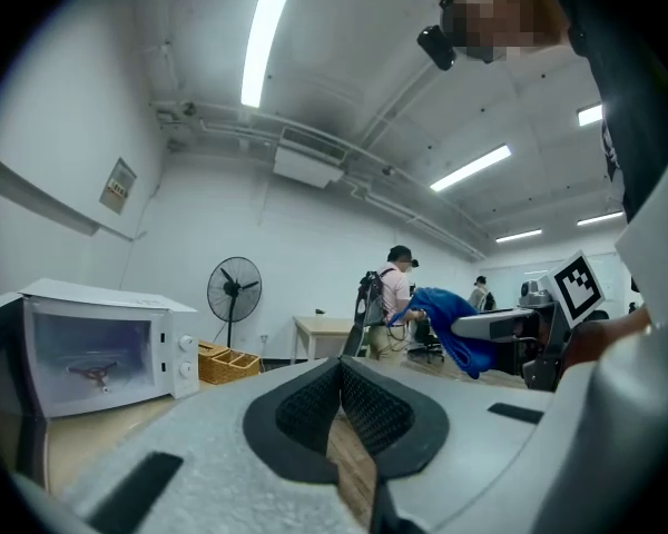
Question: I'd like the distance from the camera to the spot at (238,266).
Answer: 1.8 metres or so.

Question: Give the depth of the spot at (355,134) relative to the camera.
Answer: The spot at (355,134) sits about 2.1 metres away.

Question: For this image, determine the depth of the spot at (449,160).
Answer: It's about 2.4 metres away.

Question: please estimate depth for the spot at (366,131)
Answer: Around 2.0 metres.

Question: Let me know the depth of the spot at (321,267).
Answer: Its depth is about 2.7 metres.

